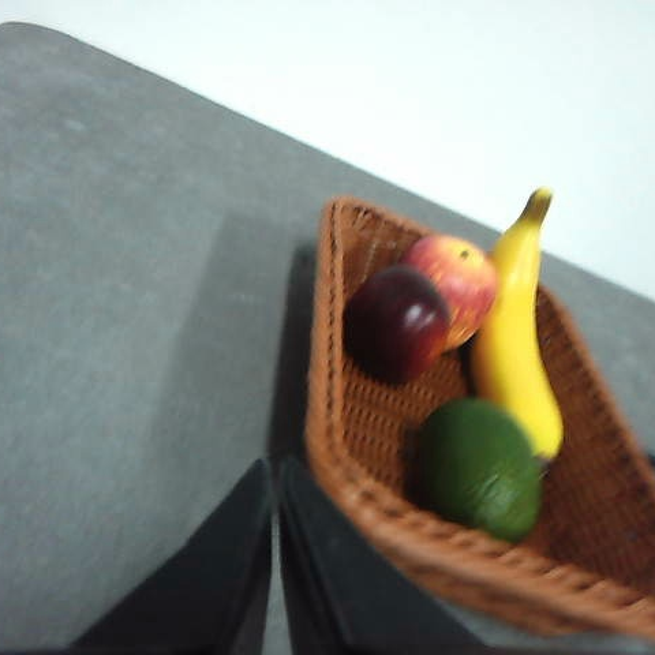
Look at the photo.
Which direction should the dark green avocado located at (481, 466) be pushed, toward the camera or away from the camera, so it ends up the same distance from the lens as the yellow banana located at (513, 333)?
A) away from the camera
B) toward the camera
A
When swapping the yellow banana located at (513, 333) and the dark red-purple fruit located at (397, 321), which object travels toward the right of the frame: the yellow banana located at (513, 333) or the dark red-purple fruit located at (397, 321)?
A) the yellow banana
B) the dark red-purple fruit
B
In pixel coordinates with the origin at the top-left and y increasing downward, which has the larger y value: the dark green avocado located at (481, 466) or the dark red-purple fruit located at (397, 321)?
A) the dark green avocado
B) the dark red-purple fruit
A
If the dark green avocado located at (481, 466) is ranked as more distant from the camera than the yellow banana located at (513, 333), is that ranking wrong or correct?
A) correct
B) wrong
B
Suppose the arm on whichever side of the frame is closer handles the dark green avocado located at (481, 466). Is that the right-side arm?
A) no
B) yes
B
